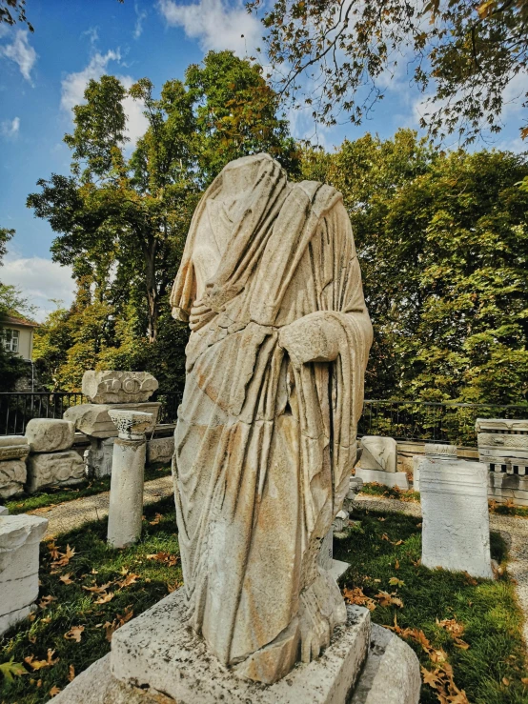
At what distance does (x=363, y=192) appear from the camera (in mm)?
12688

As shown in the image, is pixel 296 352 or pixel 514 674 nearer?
pixel 296 352

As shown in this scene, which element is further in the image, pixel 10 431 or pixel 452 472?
pixel 10 431

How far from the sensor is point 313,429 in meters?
1.39

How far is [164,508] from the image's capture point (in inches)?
226

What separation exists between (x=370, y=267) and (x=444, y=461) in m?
8.37

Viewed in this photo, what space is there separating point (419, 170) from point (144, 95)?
11.0m

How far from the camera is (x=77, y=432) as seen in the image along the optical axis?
24.0ft

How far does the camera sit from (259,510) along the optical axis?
4.49 ft

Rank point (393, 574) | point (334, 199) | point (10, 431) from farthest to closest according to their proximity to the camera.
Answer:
point (10, 431) → point (393, 574) → point (334, 199)

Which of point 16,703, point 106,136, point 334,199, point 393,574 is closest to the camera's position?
point 334,199

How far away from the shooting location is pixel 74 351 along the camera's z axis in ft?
42.3

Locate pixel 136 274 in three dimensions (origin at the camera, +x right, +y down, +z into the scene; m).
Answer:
(-5.46, -3.31, 16.12)

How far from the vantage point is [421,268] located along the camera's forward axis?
10.5m

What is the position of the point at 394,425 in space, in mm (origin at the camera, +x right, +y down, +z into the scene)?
(3280, 1850, 9469)

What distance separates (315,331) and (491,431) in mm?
7585

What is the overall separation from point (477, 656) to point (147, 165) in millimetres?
17614

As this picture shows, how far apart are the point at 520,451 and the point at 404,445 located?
7.88 feet

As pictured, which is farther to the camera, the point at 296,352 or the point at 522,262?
the point at 522,262

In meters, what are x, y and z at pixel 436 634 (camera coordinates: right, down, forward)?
(1.38, 2.26, 3.00)

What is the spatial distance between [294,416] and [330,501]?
1.18 feet

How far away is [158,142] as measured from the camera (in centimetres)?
1498

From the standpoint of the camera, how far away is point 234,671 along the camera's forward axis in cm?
131
